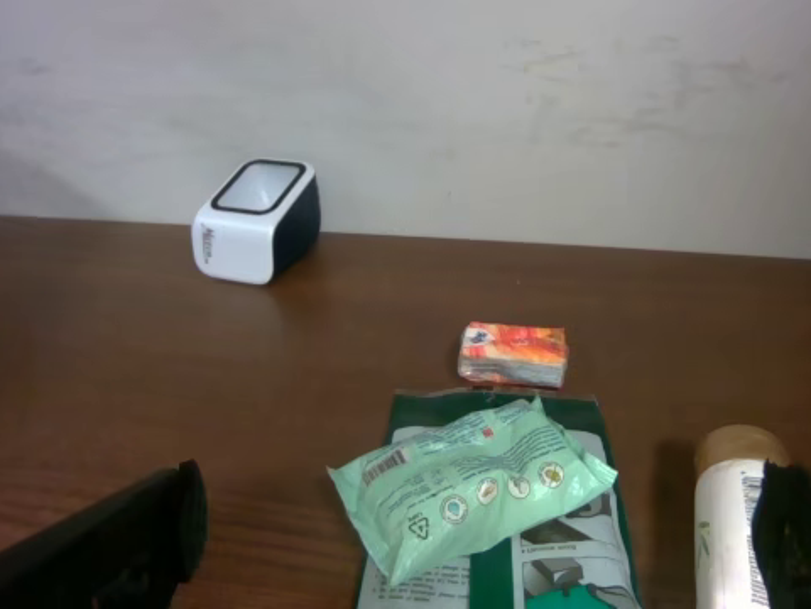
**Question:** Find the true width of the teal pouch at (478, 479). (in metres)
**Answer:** 0.066 metres

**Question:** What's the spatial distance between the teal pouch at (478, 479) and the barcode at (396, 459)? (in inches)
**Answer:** 1.8 inches

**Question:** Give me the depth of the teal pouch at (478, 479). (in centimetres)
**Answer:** 26.0 centimetres

